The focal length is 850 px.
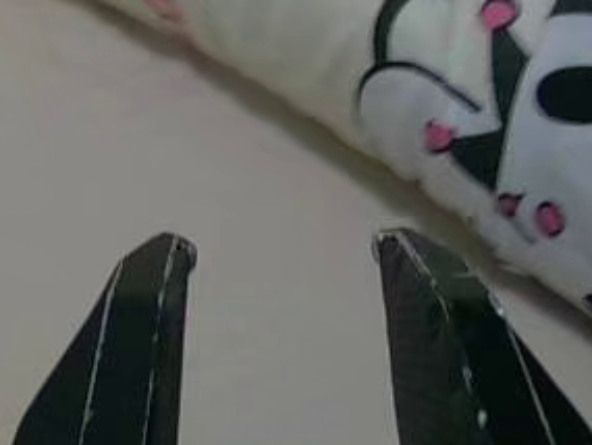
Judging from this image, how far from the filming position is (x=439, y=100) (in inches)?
10.50

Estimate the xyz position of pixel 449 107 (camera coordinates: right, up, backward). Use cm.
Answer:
(4.7, 3.6, -26.5)

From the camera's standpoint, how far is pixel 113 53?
40.9 cm

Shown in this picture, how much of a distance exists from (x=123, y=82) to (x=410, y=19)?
0.17m

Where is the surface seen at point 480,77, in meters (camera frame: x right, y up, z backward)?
(0.055, 0.043, -0.256)

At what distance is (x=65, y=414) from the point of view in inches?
2.99

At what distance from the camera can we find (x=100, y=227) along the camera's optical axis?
13.71 inches

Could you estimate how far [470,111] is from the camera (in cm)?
26.1

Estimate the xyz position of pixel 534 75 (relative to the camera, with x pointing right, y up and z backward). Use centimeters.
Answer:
(6.8, 4.2, -24.7)

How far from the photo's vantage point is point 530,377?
8.4 centimetres

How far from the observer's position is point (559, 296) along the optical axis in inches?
12.10

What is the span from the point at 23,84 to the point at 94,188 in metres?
0.08

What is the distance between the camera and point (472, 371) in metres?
0.08

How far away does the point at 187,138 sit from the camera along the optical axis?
1.214 ft
